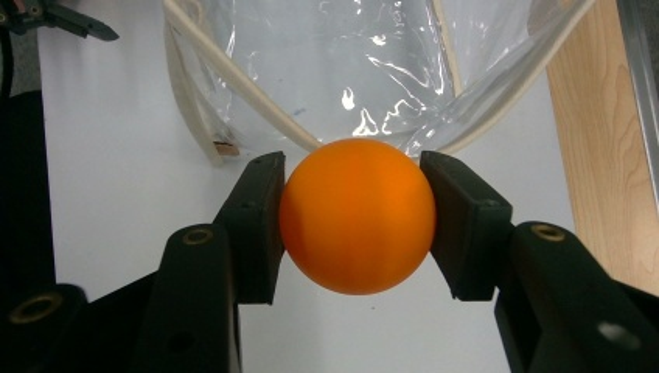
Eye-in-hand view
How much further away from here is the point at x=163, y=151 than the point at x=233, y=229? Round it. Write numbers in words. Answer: twenty-five centimetres
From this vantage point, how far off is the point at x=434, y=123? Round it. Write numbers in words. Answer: thirty-three centimetres
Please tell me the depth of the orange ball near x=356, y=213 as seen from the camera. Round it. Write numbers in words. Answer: eight centimetres
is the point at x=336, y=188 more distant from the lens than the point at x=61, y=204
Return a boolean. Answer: false
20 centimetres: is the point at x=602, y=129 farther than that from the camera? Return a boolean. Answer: true
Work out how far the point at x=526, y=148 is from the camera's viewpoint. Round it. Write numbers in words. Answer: thirty-three centimetres
